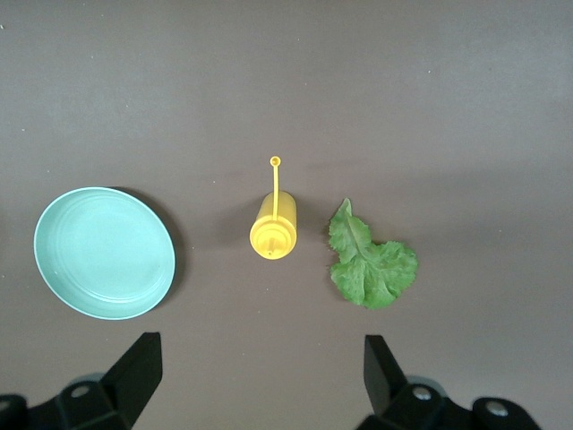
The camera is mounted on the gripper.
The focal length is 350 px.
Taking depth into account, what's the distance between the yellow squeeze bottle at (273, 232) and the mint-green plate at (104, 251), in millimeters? Best guess: 303 mm.
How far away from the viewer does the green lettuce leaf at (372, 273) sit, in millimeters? The camera is 498 mm from the green lettuce leaf at (372, 273).
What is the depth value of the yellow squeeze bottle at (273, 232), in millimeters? Approximately 339 mm.
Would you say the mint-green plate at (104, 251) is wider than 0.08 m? Yes
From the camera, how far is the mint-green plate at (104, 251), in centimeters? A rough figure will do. Looks like 50 cm.
